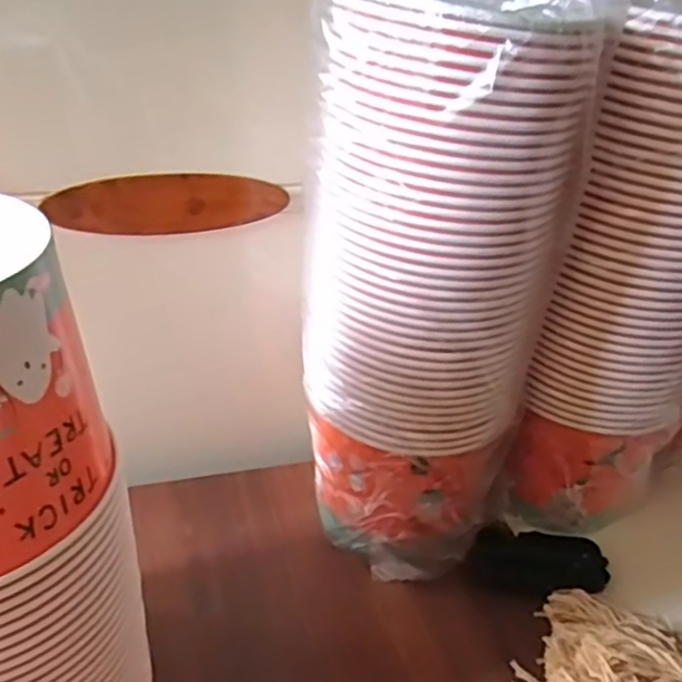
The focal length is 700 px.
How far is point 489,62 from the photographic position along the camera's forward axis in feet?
1.213

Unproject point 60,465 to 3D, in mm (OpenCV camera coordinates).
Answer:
(-132, 59, 333)

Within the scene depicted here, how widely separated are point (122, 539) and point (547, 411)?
34.2 centimetres

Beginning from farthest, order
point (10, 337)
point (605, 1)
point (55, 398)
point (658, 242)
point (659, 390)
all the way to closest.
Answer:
point (659, 390) → point (658, 242) → point (605, 1) → point (55, 398) → point (10, 337)

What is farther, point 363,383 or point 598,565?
point 598,565

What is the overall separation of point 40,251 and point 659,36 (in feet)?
1.209

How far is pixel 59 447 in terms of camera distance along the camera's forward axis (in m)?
0.330

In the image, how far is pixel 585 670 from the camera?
472 millimetres

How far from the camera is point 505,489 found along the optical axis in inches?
25.91

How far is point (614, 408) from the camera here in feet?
1.805

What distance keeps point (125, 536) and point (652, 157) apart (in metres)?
0.414

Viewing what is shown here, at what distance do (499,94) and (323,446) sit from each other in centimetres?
31.1

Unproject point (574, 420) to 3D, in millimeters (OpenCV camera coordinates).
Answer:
(193, 66, 565)

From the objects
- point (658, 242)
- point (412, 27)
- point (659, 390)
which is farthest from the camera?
point (659, 390)

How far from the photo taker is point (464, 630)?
0.550 m

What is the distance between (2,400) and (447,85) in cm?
26.9

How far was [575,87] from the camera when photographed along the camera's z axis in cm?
39.5

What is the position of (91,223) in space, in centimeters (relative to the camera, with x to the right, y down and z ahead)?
(-19.3, -9.1, 55.8)

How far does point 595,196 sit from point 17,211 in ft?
1.169

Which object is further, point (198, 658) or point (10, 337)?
point (198, 658)

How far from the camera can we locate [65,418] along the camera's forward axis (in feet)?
1.091

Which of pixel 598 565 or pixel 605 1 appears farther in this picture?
pixel 598 565

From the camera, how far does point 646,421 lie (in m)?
0.557
